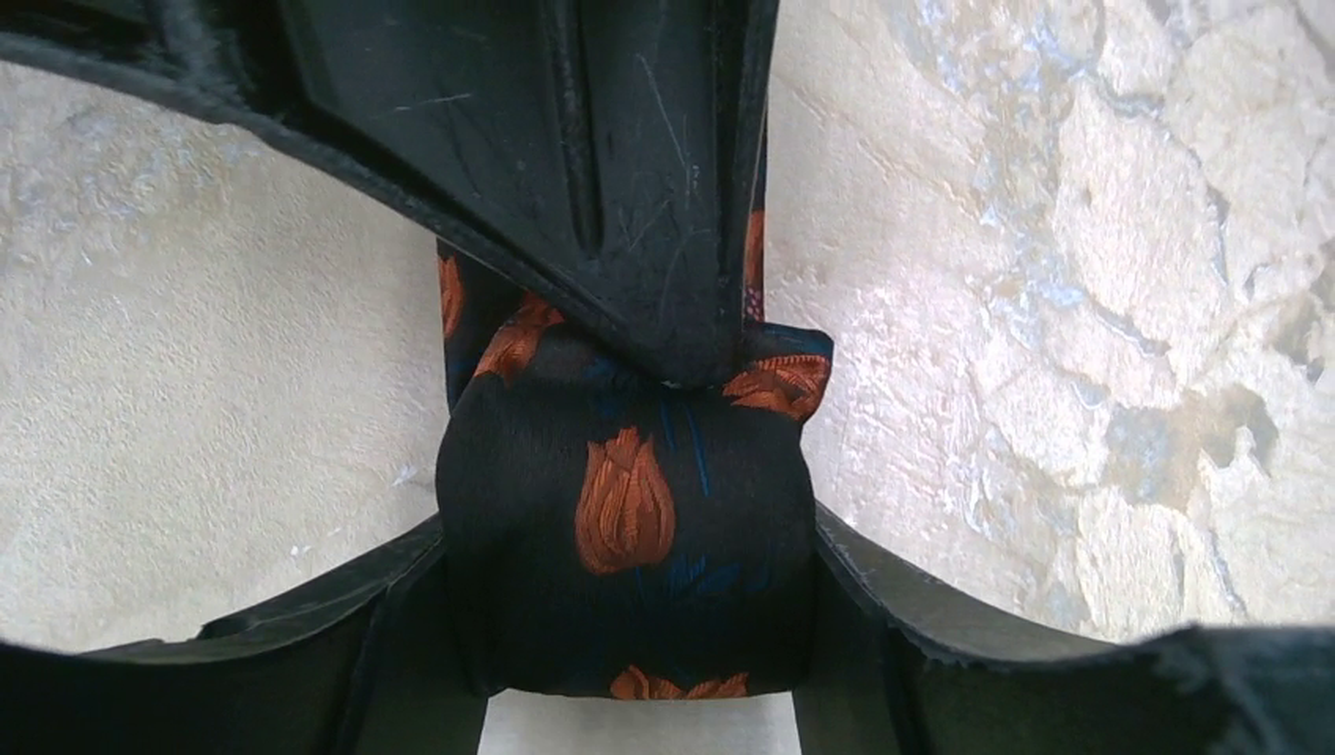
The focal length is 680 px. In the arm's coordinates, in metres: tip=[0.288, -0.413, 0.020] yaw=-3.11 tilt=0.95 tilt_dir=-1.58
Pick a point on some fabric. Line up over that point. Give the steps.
Fabric: at (627, 504)
Going straight down, the gripper lands at: (643, 492)
Offset right in the image: about -0.003 m
Offset up in the image: about 0.001 m
Image right, in the arm's axes = (cos(yaw), sin(yaw)) = (cos(-3.11), sin(-3.11)) = (-1.000, -0.032)
Image up, in the arm's axes = (-sin(yaw), cos(yaw)) = (0.032, -1.000)
Move = offset right * image right + offset up * image up = -0.003 * (-1.000, -0.032) + 0.001 * (0.032, -1.000) = (0.003, -0.001) m
Target = tip + move = (0.288, -0.413) + (0.003, -0.001) = (0.291, -0.414) m
Length of the move = sqrt(0.003^2 + (-0.001)^2) = 0.003 m
Lined up before moving (within 0.02 m)? 0.003 < 0.02, so yes
